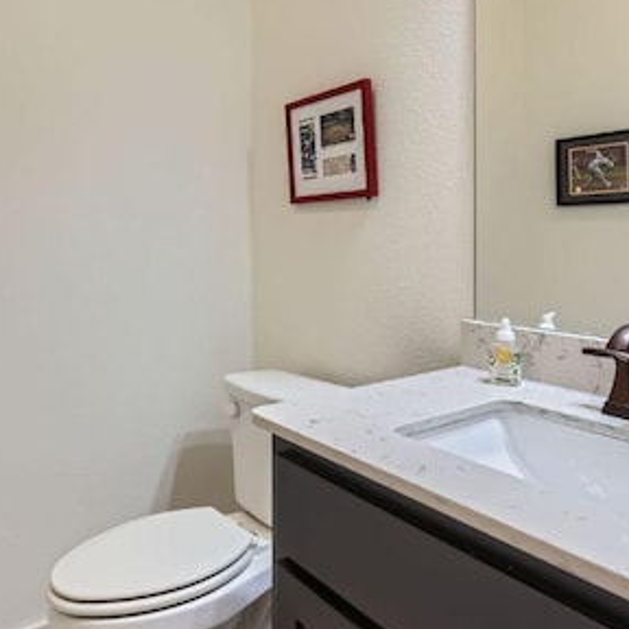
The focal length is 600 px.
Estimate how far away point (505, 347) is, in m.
1.067
